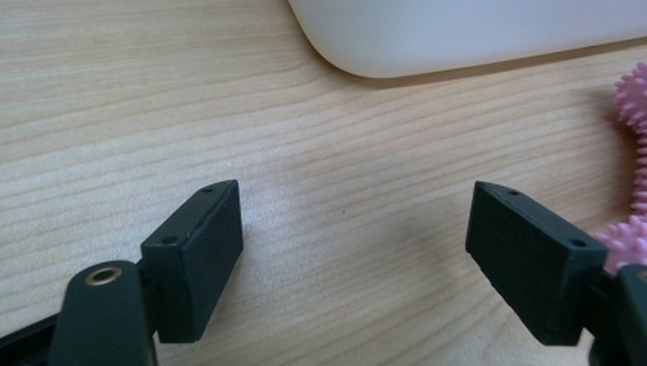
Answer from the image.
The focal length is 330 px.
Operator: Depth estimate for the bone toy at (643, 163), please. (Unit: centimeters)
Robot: 14.3
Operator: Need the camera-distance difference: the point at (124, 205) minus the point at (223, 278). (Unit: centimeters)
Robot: 3.2
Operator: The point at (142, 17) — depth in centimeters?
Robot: 15.2
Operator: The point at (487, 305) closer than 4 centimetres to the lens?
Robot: no
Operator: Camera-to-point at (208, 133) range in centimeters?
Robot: 12.7
